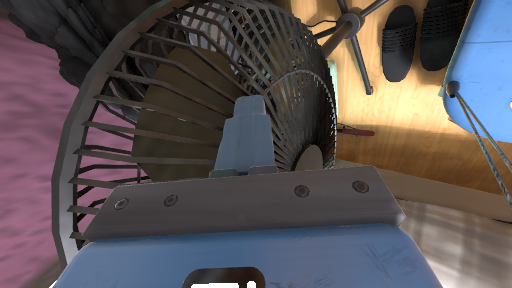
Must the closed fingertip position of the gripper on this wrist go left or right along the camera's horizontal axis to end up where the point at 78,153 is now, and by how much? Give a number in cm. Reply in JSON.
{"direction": "left", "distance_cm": 10.7}

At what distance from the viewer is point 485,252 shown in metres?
0.61

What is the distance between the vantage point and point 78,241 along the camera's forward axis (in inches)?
5.19

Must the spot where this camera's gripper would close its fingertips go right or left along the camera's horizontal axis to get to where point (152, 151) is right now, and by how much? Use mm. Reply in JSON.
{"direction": "left", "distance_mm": 75}

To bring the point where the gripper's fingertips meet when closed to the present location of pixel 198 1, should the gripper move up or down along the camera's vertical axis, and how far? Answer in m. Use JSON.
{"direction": "up", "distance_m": 0.099}

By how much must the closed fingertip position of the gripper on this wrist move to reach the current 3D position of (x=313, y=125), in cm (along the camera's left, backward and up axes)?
(-7.5, -9.4, -0.1)

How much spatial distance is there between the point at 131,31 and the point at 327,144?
0.27 meters

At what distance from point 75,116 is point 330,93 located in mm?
283

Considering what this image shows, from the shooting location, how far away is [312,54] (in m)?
0.24

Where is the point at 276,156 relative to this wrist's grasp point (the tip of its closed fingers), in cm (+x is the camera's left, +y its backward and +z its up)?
(-2.3, -4.0, -3.7)

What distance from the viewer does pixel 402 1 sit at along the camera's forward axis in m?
0.67

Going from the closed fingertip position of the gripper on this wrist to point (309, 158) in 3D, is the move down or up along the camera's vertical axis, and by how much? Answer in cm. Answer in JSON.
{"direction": "down", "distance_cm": 4.2}

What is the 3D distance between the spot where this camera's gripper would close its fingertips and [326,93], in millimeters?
170

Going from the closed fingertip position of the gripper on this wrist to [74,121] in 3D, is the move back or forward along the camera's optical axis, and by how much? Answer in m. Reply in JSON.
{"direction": "back", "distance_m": 0.032}

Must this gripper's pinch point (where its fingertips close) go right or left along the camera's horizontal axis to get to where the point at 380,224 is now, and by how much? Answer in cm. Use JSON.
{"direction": "right", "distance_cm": 3.6}

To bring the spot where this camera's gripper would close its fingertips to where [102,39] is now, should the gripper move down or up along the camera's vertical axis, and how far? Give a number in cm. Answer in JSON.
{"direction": "up", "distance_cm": 20.6}

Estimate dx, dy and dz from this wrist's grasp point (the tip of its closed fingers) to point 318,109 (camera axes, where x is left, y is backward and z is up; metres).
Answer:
(-0.086, -0.107, 0.021)

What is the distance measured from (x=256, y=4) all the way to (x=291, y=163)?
16.3 centimetres

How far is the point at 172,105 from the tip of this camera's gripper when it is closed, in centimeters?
7.0

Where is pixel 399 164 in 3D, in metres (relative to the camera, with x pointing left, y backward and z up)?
(-0.807, -1.097, -0.115)
